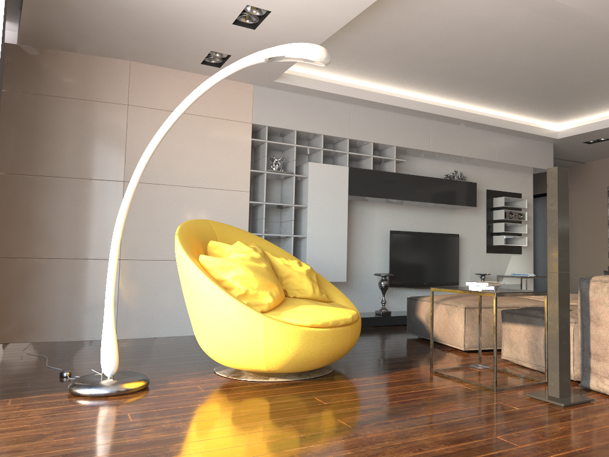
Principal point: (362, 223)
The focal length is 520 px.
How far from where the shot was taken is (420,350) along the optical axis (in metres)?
4.34

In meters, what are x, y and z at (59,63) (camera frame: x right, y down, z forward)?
(-2.63, -1.39, 4.54)

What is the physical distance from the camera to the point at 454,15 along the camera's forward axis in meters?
4.16

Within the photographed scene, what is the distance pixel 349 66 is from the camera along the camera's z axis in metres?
5.29

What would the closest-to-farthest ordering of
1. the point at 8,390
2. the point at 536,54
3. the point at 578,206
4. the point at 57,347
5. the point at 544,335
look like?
the point at 8,390 → the point at 544,335 → the point at 57,347 → the point at 536,54 → the point at 578,206

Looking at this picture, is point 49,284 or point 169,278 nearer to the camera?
point 49,284

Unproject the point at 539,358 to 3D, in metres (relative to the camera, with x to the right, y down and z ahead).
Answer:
(1.18, 0.90, 3.48)

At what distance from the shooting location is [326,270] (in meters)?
5.65

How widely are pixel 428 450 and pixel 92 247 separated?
368 centimetres

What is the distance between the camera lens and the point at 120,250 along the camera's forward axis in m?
4.63

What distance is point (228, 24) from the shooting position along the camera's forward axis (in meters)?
3.97

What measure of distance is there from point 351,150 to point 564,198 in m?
3.71

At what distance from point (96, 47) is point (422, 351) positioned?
376 centimetres

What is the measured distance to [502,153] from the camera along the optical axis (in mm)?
7110

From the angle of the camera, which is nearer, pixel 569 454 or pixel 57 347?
pixel 569 454

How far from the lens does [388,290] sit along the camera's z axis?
6.50m

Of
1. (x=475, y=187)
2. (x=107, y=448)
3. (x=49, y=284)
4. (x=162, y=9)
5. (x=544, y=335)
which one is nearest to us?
(x=107, y=448)

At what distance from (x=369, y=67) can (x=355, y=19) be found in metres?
1.06

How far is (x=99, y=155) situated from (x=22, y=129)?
0.61 metres

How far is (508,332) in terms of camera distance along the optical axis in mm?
3799

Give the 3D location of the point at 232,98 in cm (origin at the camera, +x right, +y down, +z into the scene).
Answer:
(-129, -124, 522)

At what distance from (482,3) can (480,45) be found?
2.59 ft

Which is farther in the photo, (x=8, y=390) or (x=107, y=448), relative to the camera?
(x=8, y=390)
